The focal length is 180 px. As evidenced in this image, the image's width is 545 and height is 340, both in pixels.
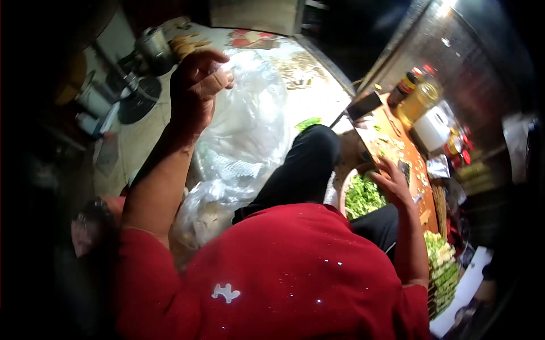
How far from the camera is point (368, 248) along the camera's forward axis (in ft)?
0.726

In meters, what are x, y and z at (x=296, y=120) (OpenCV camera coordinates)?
(0.119, -0.234, 0.928)

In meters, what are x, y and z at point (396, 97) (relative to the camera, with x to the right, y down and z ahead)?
(0.616, -0.331, 0.681)

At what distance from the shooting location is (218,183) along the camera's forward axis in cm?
64.5

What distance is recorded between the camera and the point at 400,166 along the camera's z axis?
63.8cm

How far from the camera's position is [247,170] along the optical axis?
2.312ft

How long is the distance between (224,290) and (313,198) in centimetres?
36.5

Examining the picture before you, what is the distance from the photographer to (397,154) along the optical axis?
2.163 ft

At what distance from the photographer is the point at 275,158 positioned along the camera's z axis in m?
0.373

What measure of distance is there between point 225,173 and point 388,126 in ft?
2.531

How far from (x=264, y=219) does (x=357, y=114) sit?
2.073 feet

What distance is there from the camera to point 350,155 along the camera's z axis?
35.92 inches

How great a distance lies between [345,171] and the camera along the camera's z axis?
2.973 ft

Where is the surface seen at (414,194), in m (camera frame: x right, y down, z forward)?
(0.642, 0.144, 0.605)

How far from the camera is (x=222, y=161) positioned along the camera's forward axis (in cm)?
67.3
